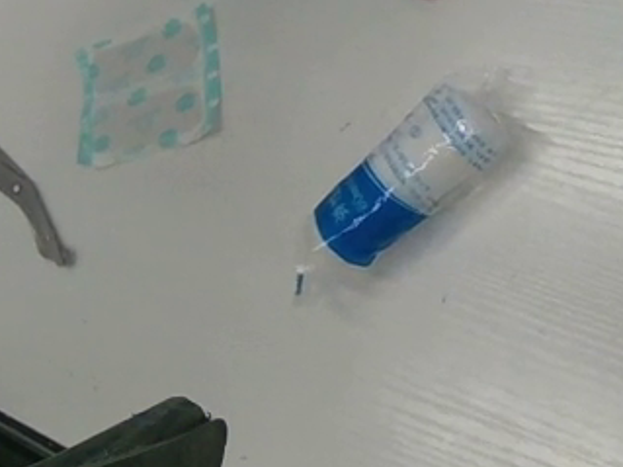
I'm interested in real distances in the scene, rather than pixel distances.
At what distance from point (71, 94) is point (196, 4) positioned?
0.295 ft

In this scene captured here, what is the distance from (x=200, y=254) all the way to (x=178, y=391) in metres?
0.066

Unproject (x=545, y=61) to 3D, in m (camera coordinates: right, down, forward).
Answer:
(0.092, -0.068, 0.328)

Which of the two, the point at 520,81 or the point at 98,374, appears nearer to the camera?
the point at 520,81

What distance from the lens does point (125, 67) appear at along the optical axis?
0.457 meters

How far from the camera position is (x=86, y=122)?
469mm

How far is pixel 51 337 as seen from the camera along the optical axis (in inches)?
18.46

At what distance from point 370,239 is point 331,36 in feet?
0.340

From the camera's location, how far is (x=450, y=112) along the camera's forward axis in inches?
12.49

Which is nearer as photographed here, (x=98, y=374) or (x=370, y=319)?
(x=370, y=319)

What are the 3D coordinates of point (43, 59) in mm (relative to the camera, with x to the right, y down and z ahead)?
(-138, -91, 492)

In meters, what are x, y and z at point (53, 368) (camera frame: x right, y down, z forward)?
(-0.131, 0.071, 0.466)

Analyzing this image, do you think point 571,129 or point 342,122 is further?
point 342,122

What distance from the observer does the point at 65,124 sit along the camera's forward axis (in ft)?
1.566

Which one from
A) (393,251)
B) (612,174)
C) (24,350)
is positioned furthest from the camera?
(24,350)

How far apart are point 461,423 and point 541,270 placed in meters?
0.070

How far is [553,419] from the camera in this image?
12.15 inches

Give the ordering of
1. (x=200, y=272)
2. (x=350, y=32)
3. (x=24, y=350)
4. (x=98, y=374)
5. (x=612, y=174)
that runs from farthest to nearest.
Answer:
1. (x=24, y=350)
2. (x=98, y=374)
3. (x=200, y=272)
4. (x=350, y=32)
5. (x=612, y=174)

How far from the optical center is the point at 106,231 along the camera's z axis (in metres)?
0.453

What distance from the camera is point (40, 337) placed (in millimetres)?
474

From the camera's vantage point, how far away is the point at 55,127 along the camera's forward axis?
1.582ft

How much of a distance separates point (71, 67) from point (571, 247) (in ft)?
0.955

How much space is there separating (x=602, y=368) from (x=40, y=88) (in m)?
0.338
